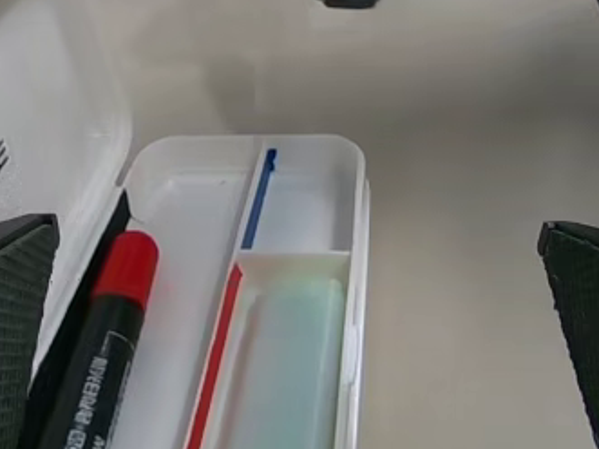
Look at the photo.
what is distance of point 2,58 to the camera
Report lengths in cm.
18.3 centimetres.
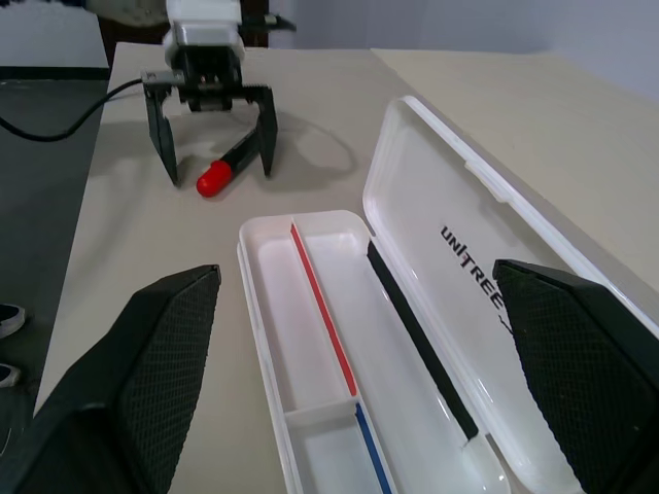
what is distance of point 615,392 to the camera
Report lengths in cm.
6.1 centimetres.
